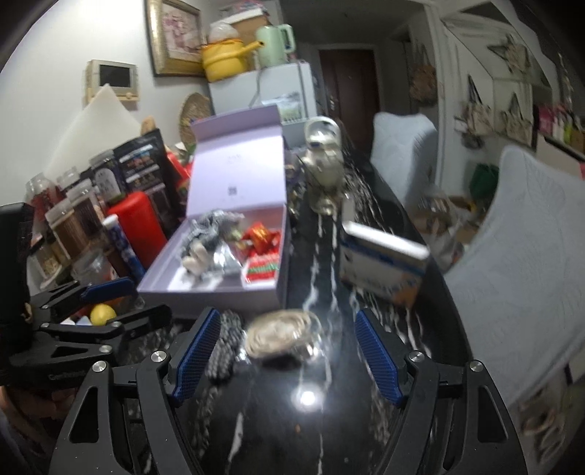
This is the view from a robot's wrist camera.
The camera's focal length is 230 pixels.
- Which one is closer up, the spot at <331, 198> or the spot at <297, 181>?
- the spot at <331, 198>
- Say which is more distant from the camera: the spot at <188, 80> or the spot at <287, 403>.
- the spot at <188, 80>
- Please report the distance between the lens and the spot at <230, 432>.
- 6.7 inches
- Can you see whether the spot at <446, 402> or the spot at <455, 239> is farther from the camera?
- the spot at <455, 239>
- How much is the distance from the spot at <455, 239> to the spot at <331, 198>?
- 50.2 inches
